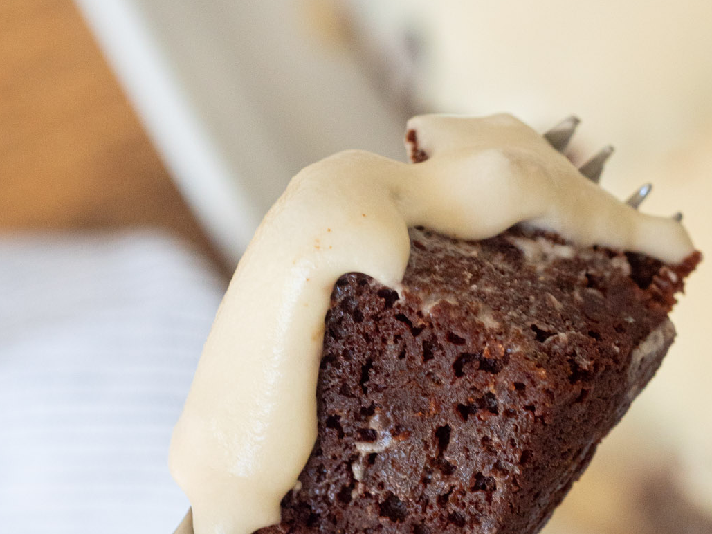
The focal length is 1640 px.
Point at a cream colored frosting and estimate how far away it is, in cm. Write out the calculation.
Position in the image: (371, 241)
Endpoints: (170, 460), (541, 136)
Apparent span = √((541 − 170)² + (460 − 136)²) = 493 px
True span ≈ 5.6 cm
Distance from the camera = focal length × true span / apparent span = 1640 × 5.6 / 493 = 18.6 cm
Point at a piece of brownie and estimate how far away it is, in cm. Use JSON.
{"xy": [458, 419], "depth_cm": 18.7}
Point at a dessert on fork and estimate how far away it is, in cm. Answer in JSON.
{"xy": [420, 370], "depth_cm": 18.6}
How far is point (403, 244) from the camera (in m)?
0.183
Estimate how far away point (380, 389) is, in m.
0.188
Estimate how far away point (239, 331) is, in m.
0.185
